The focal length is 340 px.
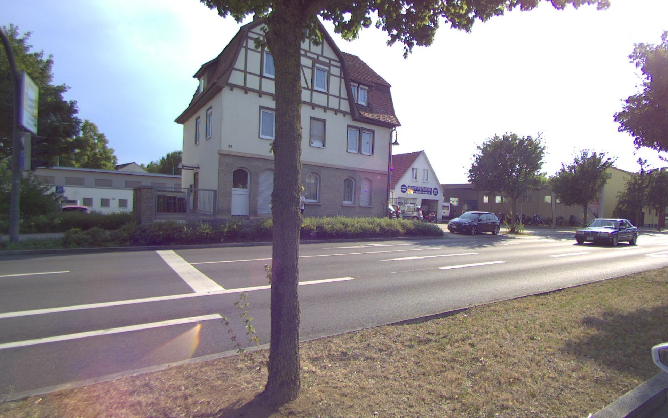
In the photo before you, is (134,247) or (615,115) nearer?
(615,115)

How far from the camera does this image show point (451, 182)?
46599 mm

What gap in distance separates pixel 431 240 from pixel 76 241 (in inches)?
558

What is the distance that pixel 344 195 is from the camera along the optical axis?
20.9 metres

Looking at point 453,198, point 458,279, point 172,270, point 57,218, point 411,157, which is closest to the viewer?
point 458,279

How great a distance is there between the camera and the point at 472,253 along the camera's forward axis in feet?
39.2

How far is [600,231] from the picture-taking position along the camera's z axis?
18.1 meters

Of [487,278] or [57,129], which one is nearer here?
[487,278]

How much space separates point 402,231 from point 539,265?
974 centimetres

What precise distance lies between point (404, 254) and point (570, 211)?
45.8 m

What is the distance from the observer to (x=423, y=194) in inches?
1563

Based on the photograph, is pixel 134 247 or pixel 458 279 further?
pixel 134 247

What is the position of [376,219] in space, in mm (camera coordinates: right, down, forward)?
(2098, 414, 17924)

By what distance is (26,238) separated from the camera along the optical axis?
1086 cm

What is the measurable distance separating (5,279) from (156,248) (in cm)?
477

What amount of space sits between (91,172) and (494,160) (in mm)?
45692

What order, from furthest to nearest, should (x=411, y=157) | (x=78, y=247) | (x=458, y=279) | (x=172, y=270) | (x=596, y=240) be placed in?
(x=411, y=157), (x=596, y=240), (x=78, y=247), (x=172, y=270), (x=458, y=279)

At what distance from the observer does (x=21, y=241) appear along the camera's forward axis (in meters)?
10.7

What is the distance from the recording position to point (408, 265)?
30.2ft

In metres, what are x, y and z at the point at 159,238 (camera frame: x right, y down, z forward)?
(-6.31, 0.91, 12.23)

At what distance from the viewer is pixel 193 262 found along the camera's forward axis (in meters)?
9.03

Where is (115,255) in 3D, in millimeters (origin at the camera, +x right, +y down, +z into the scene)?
(-6313, 1206, 9783)

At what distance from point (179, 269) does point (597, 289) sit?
27.8ft
